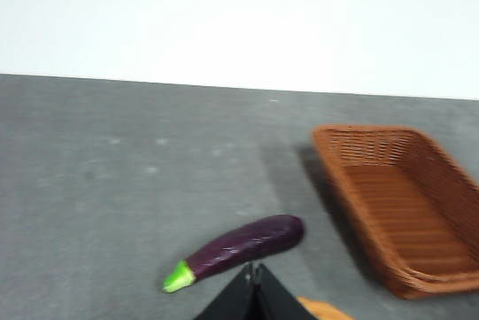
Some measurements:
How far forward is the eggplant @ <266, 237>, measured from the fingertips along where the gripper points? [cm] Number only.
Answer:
27
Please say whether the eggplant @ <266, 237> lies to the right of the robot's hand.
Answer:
yes
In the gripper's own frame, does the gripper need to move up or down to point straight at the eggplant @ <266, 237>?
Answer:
down
